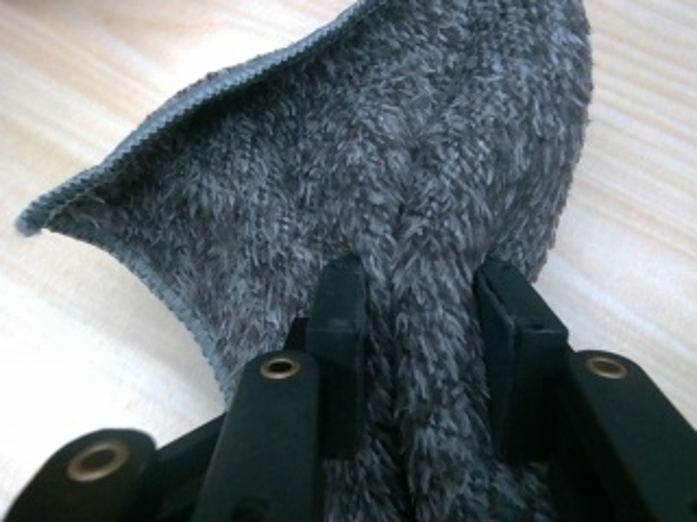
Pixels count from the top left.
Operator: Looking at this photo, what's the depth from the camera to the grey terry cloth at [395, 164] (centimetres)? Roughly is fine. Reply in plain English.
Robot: Its depth is about 12 centimetres.
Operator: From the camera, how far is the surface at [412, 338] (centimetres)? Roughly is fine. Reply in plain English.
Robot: Close to 9 centimetres.
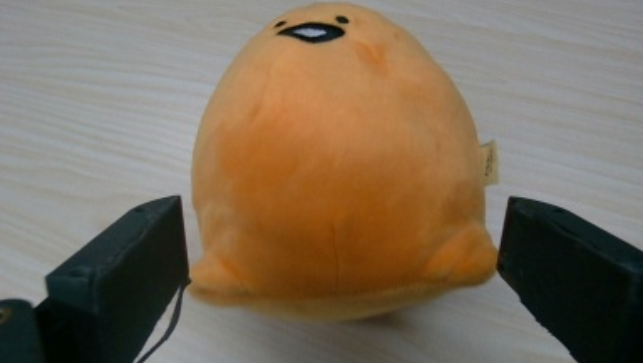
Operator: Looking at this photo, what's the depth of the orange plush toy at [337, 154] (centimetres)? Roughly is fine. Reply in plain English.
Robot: Its depth is about 8 centimetres.
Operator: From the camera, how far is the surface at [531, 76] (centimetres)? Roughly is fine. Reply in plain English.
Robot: Close to 26 centimetres.
